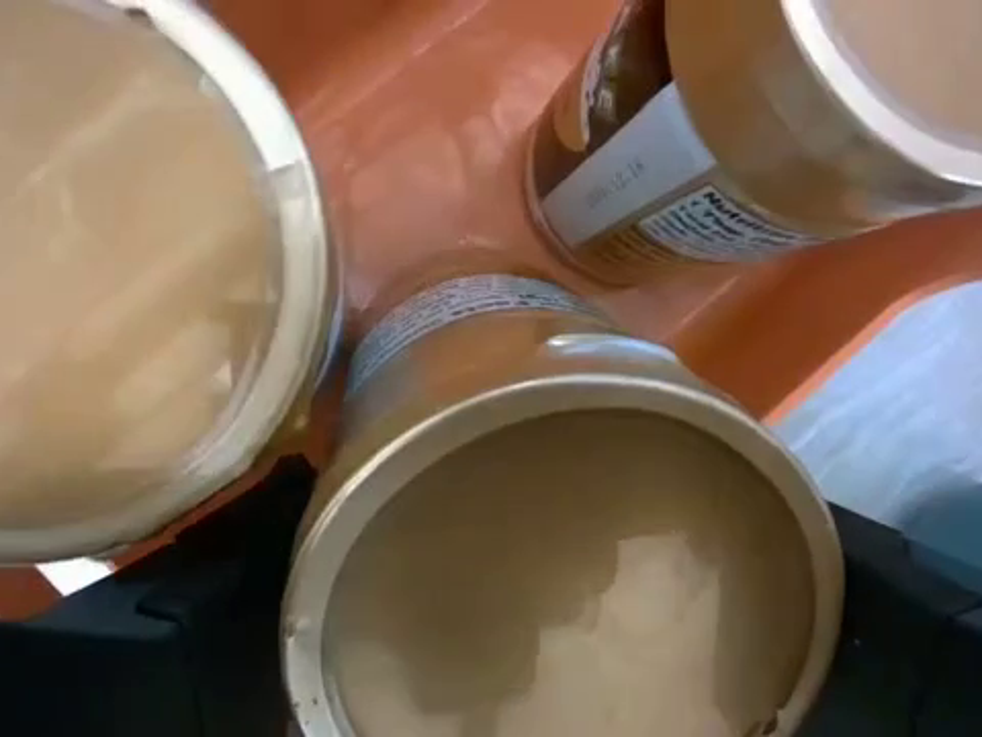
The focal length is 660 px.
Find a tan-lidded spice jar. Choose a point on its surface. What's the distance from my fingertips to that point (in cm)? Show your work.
Where the fingertips would meet: at (509, 490), depth ≈ 11.0 cm
Tan-lidded spice jar: at (565, 574), depth ≈ 7.1 cm
Ahead = object depth - fingertip depth = 7.1 - 11.0 = -3.9 cm
Right of the fingertips ≈ 0.3 cm
Down from the fingertips ≈ 0.2 cm
Total distance = √(ahead² + right² + down²) = √((-3.9)² + 0.3² + 0.2²) = 3.9 cm
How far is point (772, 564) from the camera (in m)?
0.070
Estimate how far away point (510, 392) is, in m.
0.063
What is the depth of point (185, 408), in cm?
6.0
